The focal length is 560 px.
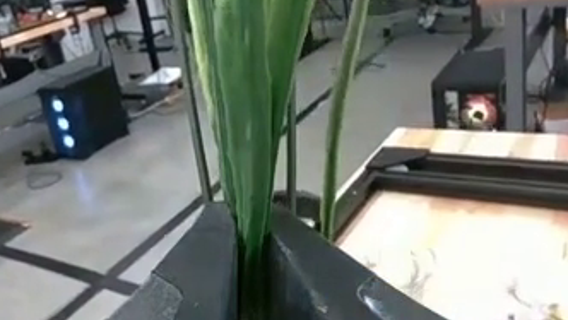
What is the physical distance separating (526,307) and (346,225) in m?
0.196

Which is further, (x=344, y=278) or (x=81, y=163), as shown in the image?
(x=81, y=163)

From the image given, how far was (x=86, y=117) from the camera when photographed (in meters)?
3.371

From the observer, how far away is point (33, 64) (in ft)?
11.633

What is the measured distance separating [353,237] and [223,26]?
1.746 ft

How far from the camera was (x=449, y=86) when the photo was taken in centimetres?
222.1

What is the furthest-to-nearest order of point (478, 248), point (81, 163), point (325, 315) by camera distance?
point (81, 163) > point (478, 248) > point (325, 315)

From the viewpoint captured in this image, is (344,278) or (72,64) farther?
(72,64)

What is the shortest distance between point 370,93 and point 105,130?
5.655 ft

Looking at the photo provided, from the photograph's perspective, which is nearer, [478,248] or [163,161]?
[478,248]

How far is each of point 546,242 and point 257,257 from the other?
528 millimetres

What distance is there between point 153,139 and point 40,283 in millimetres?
1516

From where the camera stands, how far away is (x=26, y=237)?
8.308 ft

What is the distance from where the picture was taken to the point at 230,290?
7.2 cm

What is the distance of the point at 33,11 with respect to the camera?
3.559m

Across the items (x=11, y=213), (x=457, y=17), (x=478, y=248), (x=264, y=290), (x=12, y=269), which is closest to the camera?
(x=264, y=290)

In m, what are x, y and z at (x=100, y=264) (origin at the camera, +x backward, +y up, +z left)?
(-2.232, -0.435, 0.766)

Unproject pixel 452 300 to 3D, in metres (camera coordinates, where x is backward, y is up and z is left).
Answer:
(-0.499, -0.118, -0.139)

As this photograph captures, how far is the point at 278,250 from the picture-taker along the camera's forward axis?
0.086m

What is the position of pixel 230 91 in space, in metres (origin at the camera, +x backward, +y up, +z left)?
(-0.093, 0.012, 0.009)

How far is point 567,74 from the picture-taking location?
266.9 centimetres

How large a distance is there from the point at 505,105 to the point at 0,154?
3.161 metres

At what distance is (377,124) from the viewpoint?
3147 millimetres
